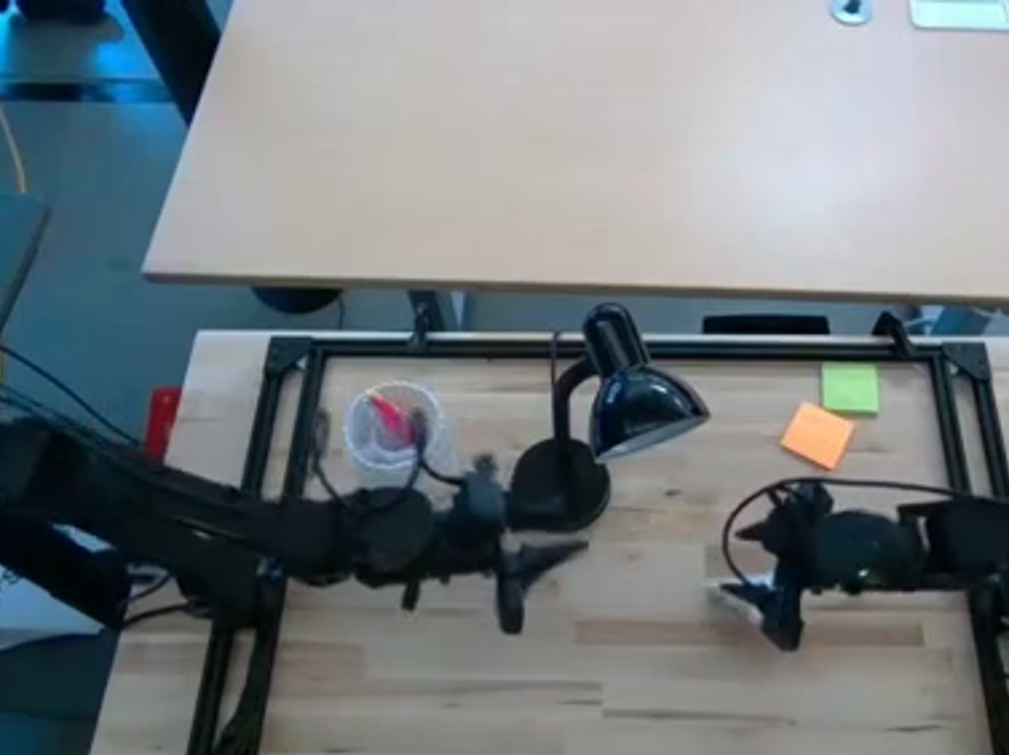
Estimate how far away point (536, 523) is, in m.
0.863
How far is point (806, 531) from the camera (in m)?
0.832
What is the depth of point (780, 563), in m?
0.810
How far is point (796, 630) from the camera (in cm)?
85.1
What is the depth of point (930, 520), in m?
0.789
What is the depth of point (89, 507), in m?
0.702
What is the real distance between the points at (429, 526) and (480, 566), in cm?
6.1
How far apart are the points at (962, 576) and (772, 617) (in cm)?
17.9
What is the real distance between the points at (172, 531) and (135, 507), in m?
0.145
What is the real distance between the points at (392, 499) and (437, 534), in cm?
8.3
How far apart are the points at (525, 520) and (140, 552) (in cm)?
37.4
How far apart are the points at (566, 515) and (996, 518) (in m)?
0.400
